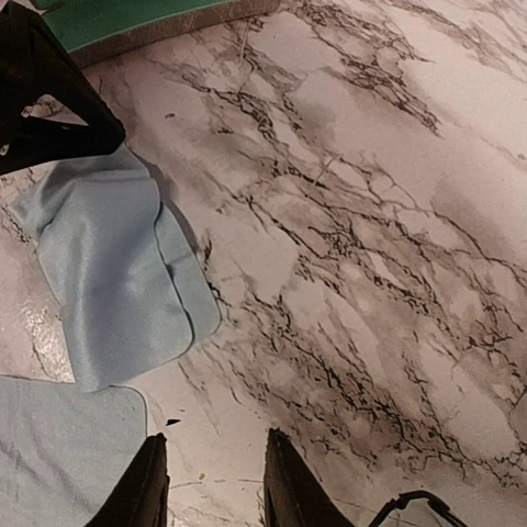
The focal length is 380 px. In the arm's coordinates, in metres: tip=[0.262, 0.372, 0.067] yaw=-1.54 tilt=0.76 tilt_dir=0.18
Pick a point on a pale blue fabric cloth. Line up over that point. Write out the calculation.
Pale blue fabric cloth: pixel (116, 258)
Spot straight below the gripper: (234, 425)
Error right in the image ≈ -0.047 m
Error up in the image ≈ 0.070 m
Image right, in the arm's axes = (cos(yaw), sin(yaw)) = (cos(-1.54), sin(-1.54)) = (0.031, -1.000)
Image up, in the arm's axes = (-sin(yaw), cos(yaw)) = (1.000, 0.031)
Move = error right * image right + error up * image up = -0.047 * (0.031, -1.000) + 0.070 * (1.000, 0.031) = (0.069, 0.049) m
Target = tip + move = (0.262, 0.372) + (0.069, 0.049) = (0.331, 0.421) m
Distance to move = sqrt(0.069^2 + 0.049^2) = 0.085 m
Lined up already (within 0.02 m)? 0.085 >= 0.02, so no
